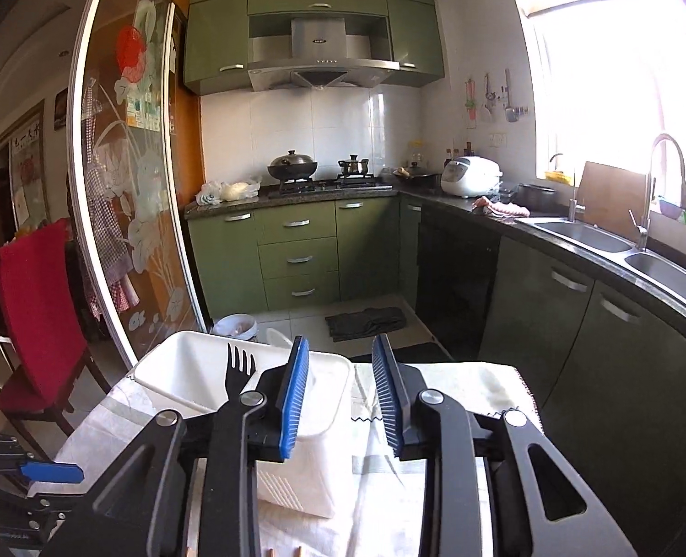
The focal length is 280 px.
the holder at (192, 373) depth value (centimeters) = 19.3
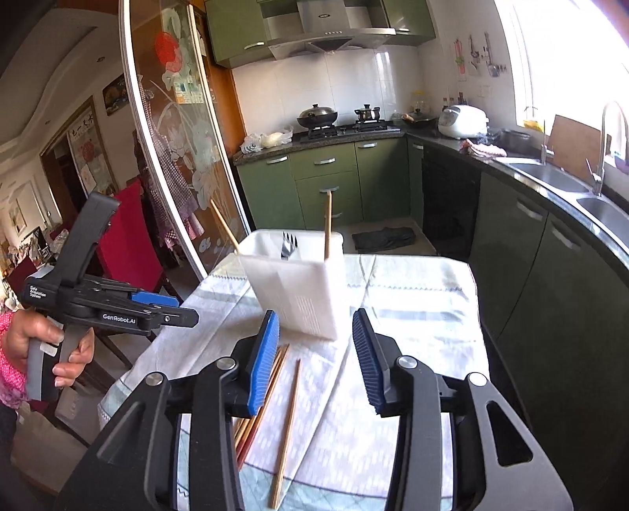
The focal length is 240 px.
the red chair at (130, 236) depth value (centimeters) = 93.1
